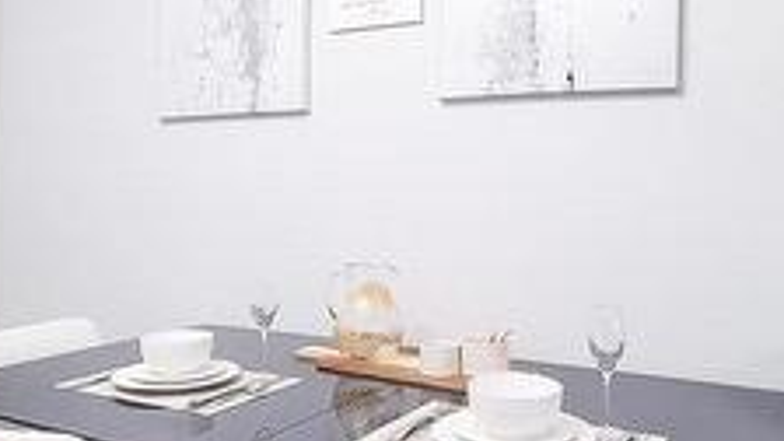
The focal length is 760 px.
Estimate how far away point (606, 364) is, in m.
1.323
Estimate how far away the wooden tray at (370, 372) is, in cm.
167.5
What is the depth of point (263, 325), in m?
1.830
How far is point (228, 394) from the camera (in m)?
1.551
